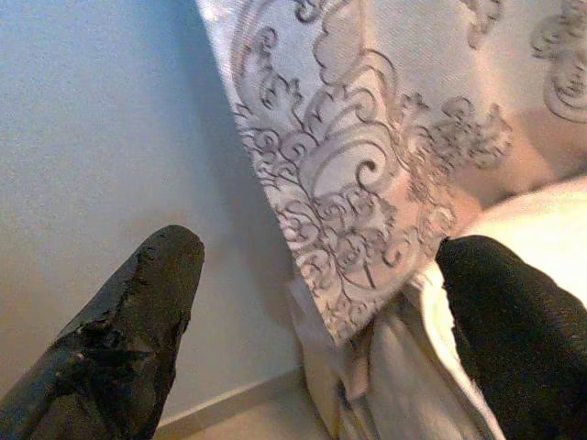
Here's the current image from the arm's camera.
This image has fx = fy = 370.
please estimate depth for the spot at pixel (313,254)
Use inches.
approx. 11.1 inches
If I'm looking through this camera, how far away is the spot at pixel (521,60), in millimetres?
approx. 295 millimetres
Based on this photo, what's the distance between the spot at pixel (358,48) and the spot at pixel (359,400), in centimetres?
approx. 41.4 centimetres
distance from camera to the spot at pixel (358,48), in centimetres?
approx. 23.3 centimetres
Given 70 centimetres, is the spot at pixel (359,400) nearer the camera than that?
yes
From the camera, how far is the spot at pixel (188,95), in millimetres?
approx. 365 millimetres
